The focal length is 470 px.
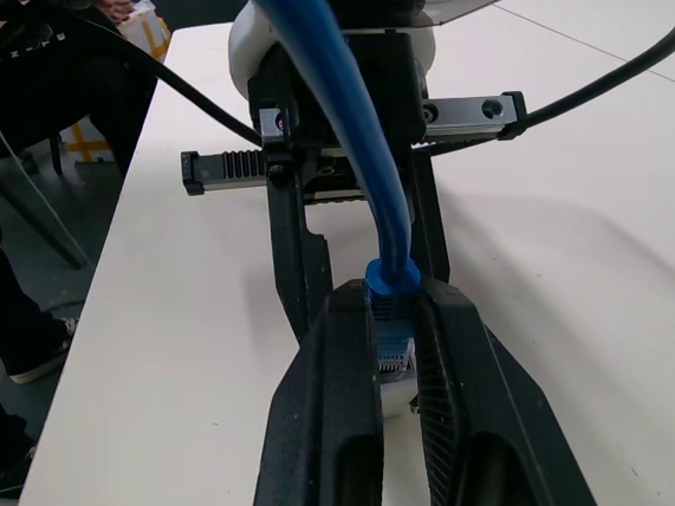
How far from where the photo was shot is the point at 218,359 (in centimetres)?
16.3

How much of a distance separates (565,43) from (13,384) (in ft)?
3.719

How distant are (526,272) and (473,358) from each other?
0.128 metres

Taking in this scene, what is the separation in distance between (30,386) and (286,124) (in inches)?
42.89

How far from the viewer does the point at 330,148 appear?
0.404 ft

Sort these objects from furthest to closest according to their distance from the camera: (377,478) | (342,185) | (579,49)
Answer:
(579,49) > (342,185) > (377,478)

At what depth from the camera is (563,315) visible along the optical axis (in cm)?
16.6

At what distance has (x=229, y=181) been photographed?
14.3 cm

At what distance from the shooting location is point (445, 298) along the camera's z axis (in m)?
0.082

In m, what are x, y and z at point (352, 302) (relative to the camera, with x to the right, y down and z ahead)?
(0.003, 0.009, 0.081)

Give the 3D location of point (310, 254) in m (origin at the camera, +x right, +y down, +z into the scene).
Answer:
(-0.007, 0.000, 0.121)

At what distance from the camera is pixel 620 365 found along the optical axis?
14.8 centimetres

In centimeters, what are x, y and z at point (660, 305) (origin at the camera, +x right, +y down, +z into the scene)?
(11.6, 1.9, 16.6)

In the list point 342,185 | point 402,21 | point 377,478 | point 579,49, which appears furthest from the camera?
point 579,49

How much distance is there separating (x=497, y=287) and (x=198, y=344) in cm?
11.4

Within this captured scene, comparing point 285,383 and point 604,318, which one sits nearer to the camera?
point 285,383

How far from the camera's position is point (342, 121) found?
0.060 meters

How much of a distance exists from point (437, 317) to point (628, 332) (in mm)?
117

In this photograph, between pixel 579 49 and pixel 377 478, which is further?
pixel 579 49

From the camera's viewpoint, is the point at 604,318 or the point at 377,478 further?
the point at 604,318

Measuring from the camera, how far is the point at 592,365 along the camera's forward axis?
0.487 feet

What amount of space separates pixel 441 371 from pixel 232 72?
4.03 inches

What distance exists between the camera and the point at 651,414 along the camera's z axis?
0.134 metres
